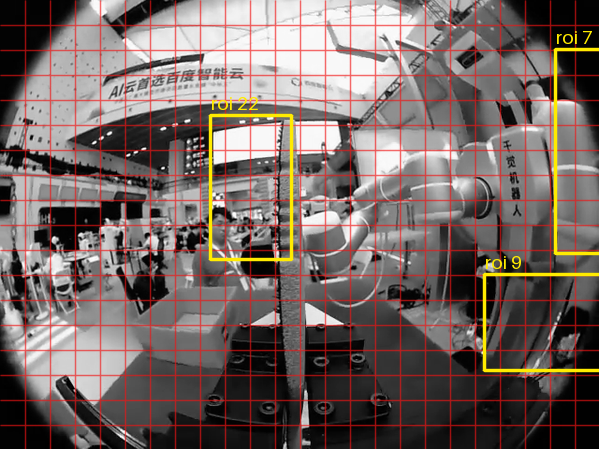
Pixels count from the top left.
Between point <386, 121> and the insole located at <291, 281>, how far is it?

approx 14 feet

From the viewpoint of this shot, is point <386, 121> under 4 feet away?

no

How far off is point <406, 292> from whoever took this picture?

Somewhere near 8 feet.

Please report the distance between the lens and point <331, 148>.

The depth is 21 feet.

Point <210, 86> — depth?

It's roughly 14 feet from the lens.

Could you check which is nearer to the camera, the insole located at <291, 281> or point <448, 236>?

Pretty sure it's the insole located at <291, 281>.

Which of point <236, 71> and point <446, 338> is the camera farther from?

The more distant is point <236, 71>.

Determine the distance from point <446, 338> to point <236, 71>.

Looks like 23 feet.

